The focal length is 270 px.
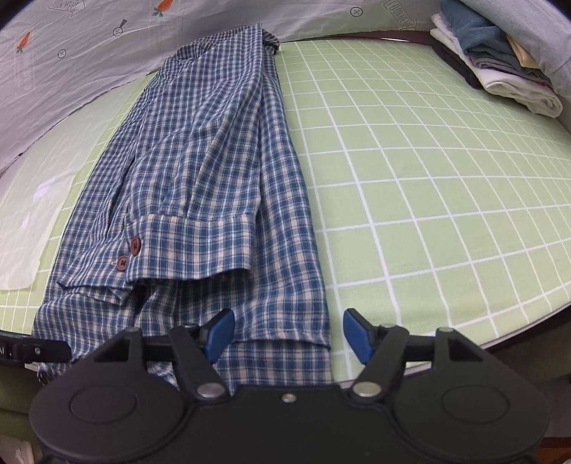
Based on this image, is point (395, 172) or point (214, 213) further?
point (395, 172)

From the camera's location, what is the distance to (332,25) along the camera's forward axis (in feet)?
1.455

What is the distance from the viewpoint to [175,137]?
0.235 m

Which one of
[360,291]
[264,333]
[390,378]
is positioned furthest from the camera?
[360,291]

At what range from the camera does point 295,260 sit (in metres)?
0.174

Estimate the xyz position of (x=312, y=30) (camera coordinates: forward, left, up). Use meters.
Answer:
(0.458, -0.048, 0.497)

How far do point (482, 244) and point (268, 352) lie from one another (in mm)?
197

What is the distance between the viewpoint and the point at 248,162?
0.225m

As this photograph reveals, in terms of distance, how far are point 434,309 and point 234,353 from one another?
0.140m

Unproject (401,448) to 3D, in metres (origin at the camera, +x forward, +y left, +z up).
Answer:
(0.036, -0.021, -0.038)

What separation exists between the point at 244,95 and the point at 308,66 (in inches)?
8.33

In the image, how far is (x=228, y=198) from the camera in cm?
19.9

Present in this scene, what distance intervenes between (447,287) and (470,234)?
6.2 cm

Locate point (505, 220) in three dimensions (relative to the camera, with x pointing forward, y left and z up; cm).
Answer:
(20.1, -21.4, 2.7)

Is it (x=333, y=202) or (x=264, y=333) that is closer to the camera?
(x=264, y=333)

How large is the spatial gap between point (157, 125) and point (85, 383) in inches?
12.32

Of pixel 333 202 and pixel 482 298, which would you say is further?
pixel 333 202

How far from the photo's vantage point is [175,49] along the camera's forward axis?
47.6 centimetres

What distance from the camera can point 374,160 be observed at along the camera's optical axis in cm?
24.6

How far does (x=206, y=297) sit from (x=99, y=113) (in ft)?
1.783

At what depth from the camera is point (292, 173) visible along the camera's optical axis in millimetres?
214

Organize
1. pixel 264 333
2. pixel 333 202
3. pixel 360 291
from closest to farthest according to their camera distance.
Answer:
1. pixel 264 333
2. pixel 360 291
3. pixel 333 202

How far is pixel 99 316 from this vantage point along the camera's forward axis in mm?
168
